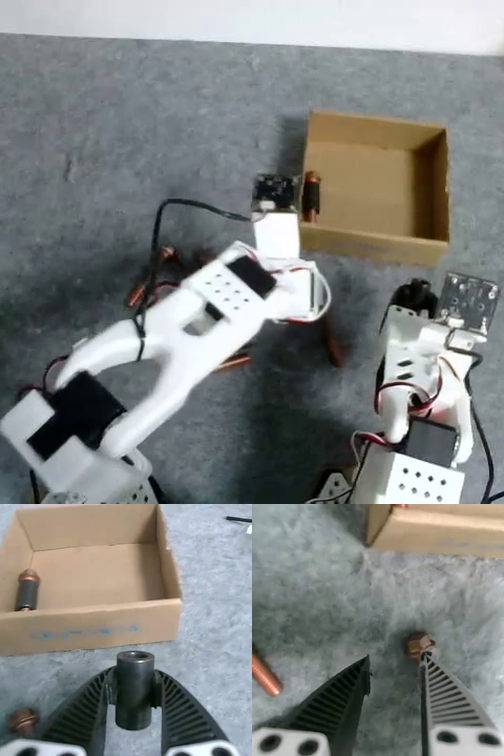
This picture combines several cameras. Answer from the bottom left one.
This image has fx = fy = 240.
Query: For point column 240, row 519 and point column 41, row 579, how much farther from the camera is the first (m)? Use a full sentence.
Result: The camera's distance to point column 240, row 519 is greater than its distance to point column 41, row 579 by 0.044 m.
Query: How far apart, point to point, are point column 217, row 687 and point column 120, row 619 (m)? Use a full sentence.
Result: A straight line from point column 217, row 687 to point column 120, row 619 would be 0.091 m long.
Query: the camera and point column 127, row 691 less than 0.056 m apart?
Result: Nope
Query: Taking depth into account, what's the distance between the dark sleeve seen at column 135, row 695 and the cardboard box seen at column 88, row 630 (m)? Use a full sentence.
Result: The distance from the dark sleeve seen at column 135, row 695 to the cardboard box seen at column 88, row 630 is 0.084 m.
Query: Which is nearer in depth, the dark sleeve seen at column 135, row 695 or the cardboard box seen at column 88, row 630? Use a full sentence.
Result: Comparing the dark sleeve seen at column 135, row 695 with the cardboard box seen at column 88, row 630, the nearer to the camera is the dark sleeve.
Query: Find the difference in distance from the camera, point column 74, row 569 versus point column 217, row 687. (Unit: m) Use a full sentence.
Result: Subtracting the depth of point column 217, row 687 from that of point column 74, row 569 gives 0.091 m.
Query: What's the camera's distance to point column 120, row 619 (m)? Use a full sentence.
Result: Point column 120, row 619 is at a depth of 0.175 m.
